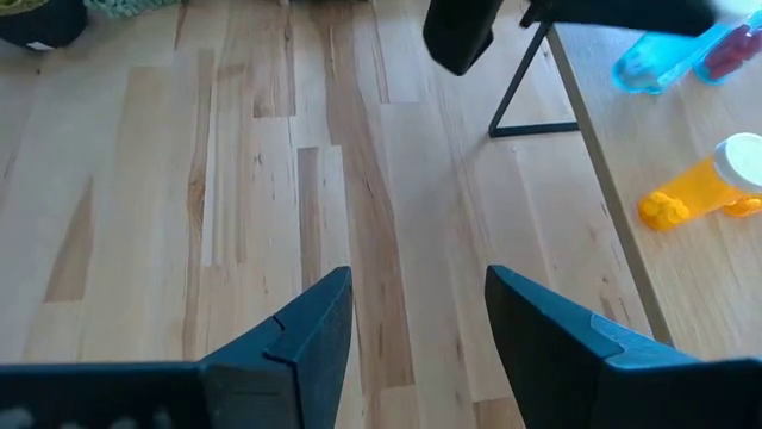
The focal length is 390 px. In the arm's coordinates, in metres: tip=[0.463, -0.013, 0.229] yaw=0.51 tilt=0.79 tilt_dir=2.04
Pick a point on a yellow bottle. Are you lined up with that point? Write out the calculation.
Yellow bottle: at (720, 184)
Going straight down, the gripper lands at: (388, 353)
Error right in the image ≈ 0.141 m
Error up in the image ≈ 0.056 m
Image right, in the arm's axes = (cos(yaw), sin(yaw)) = (cos(0.51), sin(0.51)) = (0.873, 0.488)
Image up, in the arm's axes = (-sin(yaw), cos(yaw)) = (-0.488, 0.873)
Move = error right * image right + error up * image up = 0.141 * (0.873, 0.488) + 0.056 * (-0.488, 0.873) = (0.096, 0.118) m
Target = tip + move = (0.463, -0.013) + (0.096, 0.118) = (0.559, 0.105) m
Distance to move = sqrt(0.096^2 + 0.118^2) = 0.152 m
Lined up (within 0.02 m)? 0.152 >= 0.02, so no
